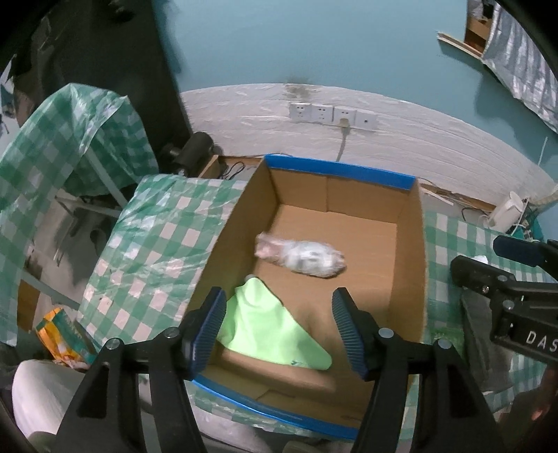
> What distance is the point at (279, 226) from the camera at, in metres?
0.364 metres
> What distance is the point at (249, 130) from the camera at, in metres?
0.859 metres
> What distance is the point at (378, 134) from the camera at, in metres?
0.715 metres
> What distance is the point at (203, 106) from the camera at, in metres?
0.786 metres
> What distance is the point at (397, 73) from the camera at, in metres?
0.480 metres
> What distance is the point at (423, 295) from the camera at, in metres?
0.164 metres
